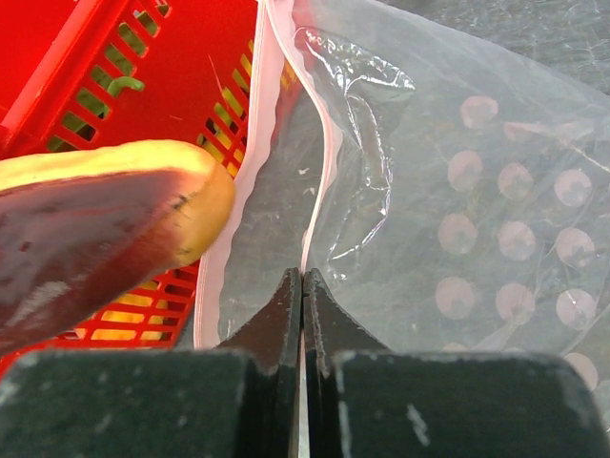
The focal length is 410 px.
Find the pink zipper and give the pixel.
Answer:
[325, 162]

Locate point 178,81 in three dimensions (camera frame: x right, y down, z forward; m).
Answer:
(-0.088, -0.103, 0.287)

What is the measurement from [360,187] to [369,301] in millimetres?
90

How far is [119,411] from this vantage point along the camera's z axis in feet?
0.102

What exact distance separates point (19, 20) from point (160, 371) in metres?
0.544

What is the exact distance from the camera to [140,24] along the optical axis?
0.797 feet

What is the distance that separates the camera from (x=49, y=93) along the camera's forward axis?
20.4 centimetres

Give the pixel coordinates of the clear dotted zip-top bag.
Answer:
[525,210]

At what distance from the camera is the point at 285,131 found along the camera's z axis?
438 millimetres

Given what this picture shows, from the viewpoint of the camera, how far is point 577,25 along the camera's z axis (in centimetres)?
35.4

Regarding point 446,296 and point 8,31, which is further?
point 8,31

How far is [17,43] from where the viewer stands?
0.436m

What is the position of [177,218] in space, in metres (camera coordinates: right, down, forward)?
(-0.042, -0.004, 0.136)

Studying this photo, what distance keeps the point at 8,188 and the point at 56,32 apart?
1.396ft

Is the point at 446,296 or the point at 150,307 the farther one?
the point at 150,307

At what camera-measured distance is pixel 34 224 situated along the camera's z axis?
0.130m

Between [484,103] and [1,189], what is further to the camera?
[484,103]

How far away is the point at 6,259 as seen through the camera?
0.127 metres

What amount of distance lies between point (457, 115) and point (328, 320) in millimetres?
283
